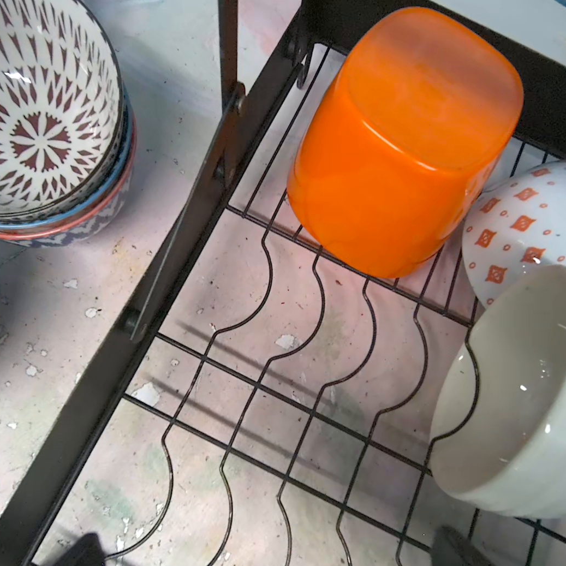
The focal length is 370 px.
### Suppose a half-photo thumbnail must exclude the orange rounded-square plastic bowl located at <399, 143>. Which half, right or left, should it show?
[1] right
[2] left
2

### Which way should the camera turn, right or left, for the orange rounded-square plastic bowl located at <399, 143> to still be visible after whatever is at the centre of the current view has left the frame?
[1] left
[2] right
2

